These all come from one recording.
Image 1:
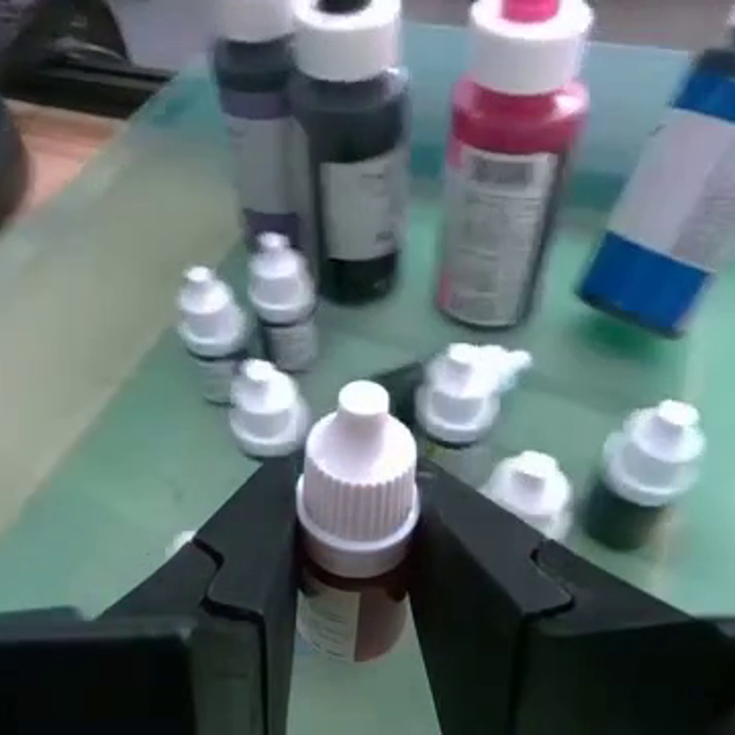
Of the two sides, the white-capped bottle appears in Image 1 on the left.
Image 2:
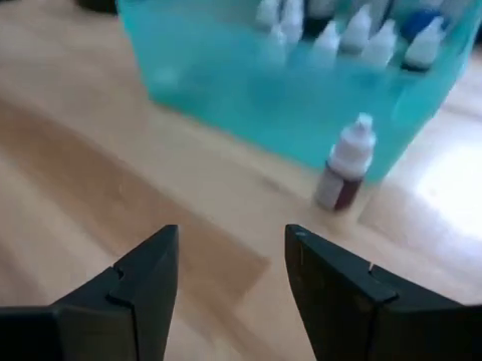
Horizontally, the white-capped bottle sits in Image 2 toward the right.
